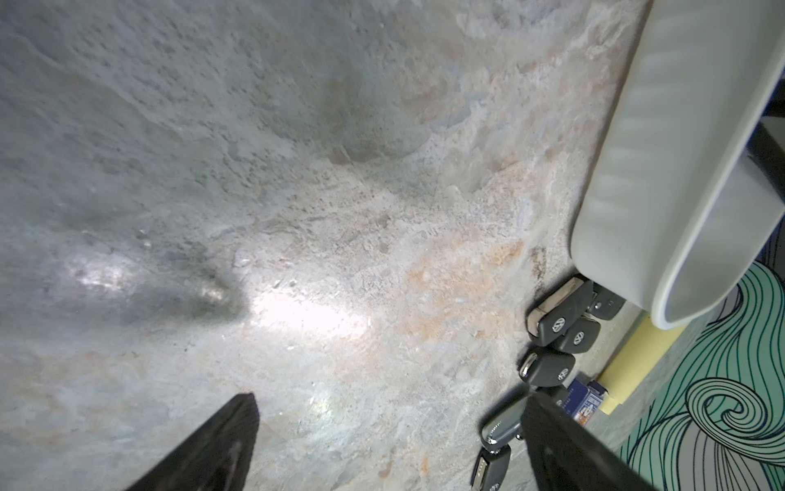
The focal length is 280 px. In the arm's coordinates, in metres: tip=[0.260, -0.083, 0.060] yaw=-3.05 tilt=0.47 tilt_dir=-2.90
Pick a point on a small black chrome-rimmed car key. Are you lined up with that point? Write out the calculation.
Small black chrome-rimmed car key: pixel (492, 464)
Going straight down, the gripper lands at: (341, 317)
Error right in the image ≈ 0.132 m
Error up in the image ≈ -0.196 m
Image right, in the arm's axes = (cos(yaw), sin(yaw)) = (cos(-3.05), sin(-3.05)) = (-0.996, -0.091)
Image up, in the arm's axes = (-sin(yaw), cos(yaw)) = (0.091, -0.996)
Move = error right × image right + error up × image up = 0.132 × (-0.996, -0.091) + (-0.196) × (0.091, -0.996) = (-0.149, 0.183) m
Target = tip + move = (0.260, -0.083) + (-0.149, 0.183) = (0.111, 0.100) m
Distance to move = √((-0.149)² + 0.183²) = 0.236 m
Lined up (within 0.02 m)? 0.236 ≥ 0.02, so no
